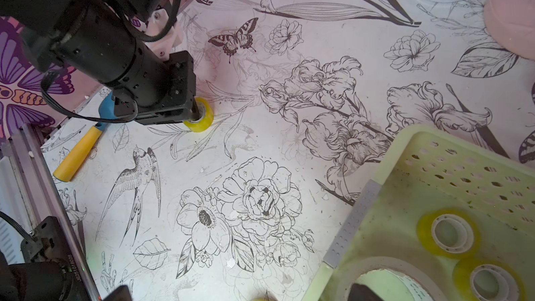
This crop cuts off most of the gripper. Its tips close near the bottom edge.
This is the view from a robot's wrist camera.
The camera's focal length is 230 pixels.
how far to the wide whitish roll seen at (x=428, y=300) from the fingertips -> 8.5 in
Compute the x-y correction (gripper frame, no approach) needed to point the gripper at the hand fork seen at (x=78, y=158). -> 11.1 in left, then 2.7 in down
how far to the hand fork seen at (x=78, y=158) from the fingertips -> 16.2 in
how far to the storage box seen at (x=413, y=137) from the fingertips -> 8.2 in
